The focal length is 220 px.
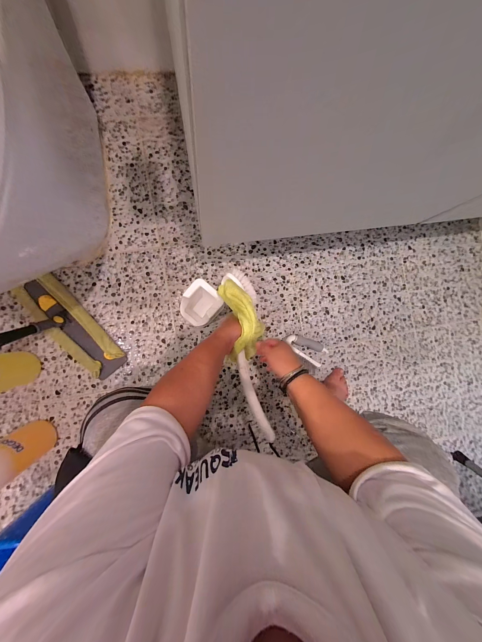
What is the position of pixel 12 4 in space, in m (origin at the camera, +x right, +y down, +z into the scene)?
(-0.315, -0.437, 0.305)

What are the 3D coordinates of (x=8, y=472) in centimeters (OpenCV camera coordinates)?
(-51.5, 33.6, 49.0)

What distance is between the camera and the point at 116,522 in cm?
16.1

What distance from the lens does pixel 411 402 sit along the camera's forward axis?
0.756 metres

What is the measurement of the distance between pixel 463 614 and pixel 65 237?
819mm

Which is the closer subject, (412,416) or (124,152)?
(124,152)

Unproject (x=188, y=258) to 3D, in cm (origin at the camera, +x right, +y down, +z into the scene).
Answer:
(-16.3, -19.4, 68.2)

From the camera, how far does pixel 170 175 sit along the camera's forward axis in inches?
26.53

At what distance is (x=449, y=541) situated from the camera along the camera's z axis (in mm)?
181

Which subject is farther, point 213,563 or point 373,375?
point 373,375

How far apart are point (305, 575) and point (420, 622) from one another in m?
0.067

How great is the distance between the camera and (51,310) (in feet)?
1.985

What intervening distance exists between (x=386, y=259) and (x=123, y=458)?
891 mm

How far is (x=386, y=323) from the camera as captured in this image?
74.8cm

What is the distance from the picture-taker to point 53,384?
632mm

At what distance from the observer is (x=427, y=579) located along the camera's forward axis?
0.505 feet

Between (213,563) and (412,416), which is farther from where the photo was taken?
(412,416)

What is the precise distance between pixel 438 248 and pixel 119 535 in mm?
1075

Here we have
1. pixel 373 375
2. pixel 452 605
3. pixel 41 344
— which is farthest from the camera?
pixel 373 375

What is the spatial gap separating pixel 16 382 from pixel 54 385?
15.7 cm

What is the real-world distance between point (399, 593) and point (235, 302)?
418 millimetres

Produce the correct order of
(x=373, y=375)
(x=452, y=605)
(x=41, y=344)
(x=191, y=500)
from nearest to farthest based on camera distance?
(x=452, y=605) < (x=191, y=500) < (x=41, y=344) < (x=373, y=375)

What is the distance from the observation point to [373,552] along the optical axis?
17.3cm
